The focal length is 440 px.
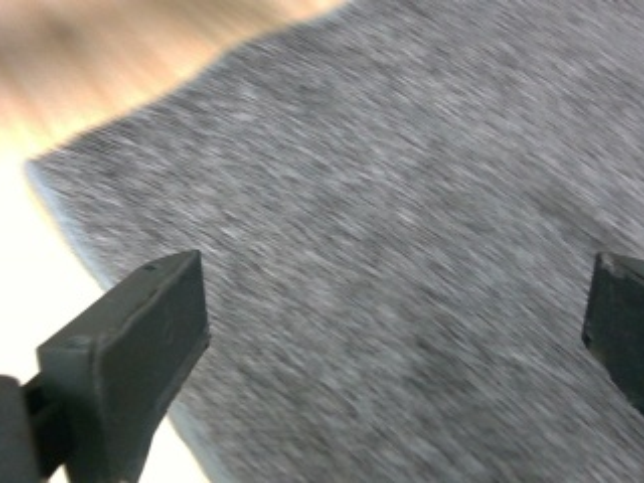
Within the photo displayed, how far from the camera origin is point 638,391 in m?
0.074

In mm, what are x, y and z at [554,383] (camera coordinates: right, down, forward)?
(73, 45, 131)

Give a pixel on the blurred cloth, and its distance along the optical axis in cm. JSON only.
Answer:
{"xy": [415, 232], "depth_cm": 15.9}

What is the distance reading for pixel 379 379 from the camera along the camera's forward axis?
13.6cm

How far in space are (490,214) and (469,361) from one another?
5.7 cm

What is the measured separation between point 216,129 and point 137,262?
66 millimetres

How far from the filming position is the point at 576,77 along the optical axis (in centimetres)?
19.5

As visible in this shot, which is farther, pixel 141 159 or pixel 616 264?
pixel 141 159

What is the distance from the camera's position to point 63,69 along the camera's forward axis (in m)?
0.217

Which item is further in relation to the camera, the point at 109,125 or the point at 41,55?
the point at 41,55

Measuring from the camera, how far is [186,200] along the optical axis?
175 mm

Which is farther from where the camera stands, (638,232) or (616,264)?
(638,232)

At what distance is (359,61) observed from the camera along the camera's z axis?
8.19 inches

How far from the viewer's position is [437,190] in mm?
168

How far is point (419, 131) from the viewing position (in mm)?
185

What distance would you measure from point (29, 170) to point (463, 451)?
0.637 ft

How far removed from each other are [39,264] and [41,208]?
1.00 inches

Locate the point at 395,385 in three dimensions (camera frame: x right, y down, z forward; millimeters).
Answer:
(23, 45, 134)
